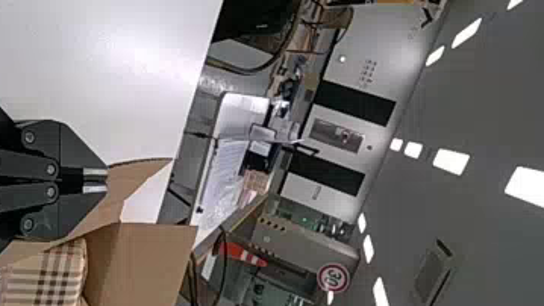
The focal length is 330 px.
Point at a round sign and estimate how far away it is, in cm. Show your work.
Location: (332, 276)
Edges: (317, 277), (349, 277)
Size in the image = 349 - 317 = 32 px
Actual size ~ 45.1 cm
Depth = focal length * actual size / size in the image = 330 * 45.1 / 32 = 465.1 cm
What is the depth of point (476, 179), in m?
3.725
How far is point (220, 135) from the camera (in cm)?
106.8
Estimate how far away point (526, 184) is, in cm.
272.3
